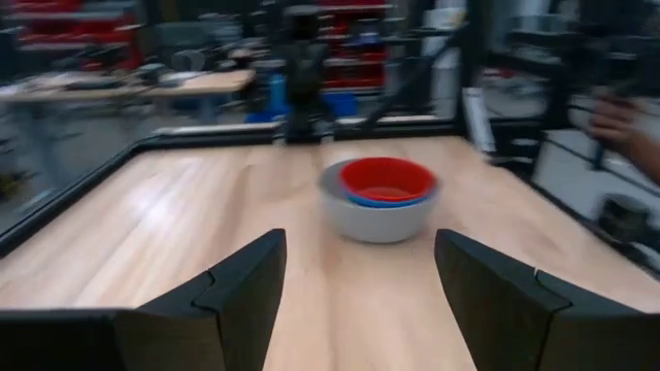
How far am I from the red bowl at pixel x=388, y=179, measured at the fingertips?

0.366 m

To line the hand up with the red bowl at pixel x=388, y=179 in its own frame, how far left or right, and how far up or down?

right 0.066 m / down 0.093 m

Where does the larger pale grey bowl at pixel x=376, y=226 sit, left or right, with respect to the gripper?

right

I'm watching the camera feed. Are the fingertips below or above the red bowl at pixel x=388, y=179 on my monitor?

below

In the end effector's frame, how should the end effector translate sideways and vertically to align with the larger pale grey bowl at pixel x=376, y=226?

right 0.039 m / down 0.117 m

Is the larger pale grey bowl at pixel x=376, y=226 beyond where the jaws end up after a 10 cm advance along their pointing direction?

yes

